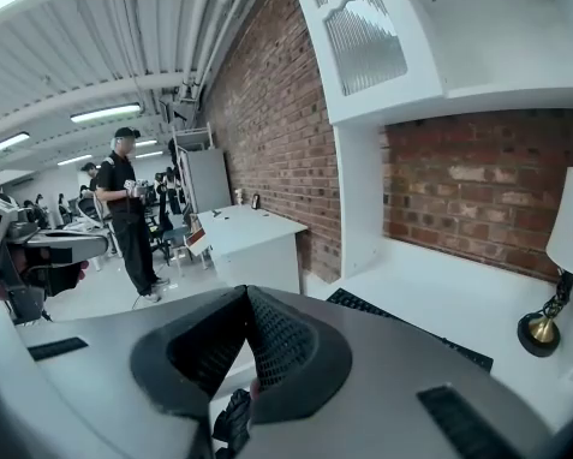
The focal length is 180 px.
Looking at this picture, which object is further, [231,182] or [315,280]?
[231,182]

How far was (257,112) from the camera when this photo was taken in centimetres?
130.7

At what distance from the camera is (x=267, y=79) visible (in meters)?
1.05

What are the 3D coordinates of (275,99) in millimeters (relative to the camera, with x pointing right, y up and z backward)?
(-44, 906, -1073)

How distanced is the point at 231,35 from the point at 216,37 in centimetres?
15.6

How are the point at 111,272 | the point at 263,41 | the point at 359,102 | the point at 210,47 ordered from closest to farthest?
the point at 359,102
the point at 263,41
the point at 210,47
the point at 111,272

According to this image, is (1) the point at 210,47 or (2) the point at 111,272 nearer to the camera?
(1) the point at 210,47

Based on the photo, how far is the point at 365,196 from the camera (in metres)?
0.61

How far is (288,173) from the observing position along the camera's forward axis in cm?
125.9

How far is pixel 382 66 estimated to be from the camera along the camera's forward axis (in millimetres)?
288

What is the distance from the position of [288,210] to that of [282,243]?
1.096ft

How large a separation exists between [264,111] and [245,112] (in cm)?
39.3

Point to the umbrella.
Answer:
[230,419]

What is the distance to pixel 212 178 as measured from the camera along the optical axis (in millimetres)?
2216

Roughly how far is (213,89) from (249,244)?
249.1 centimetres

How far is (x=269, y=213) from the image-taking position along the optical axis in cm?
163.3

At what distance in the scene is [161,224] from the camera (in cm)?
247.3

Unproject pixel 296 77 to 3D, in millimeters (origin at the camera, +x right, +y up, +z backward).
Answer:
(95, 881, -854)
